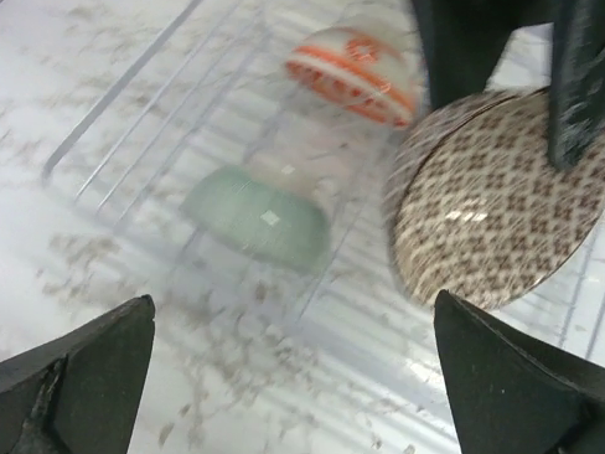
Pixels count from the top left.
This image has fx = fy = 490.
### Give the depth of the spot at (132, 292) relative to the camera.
approx. 39.8 cm

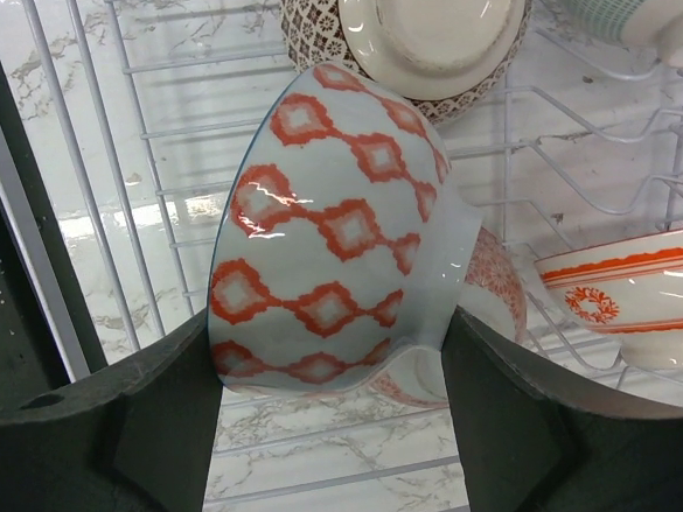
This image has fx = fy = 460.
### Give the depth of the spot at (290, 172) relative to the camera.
approx. 11.0 cm

